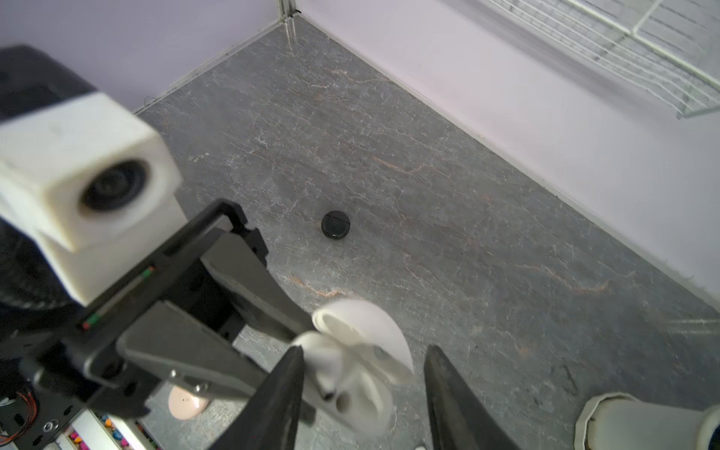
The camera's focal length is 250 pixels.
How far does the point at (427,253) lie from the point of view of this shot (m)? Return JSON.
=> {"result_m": 0.449}
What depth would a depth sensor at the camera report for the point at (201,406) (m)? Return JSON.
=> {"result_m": 0.326}
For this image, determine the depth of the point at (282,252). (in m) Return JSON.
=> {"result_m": 0.422}
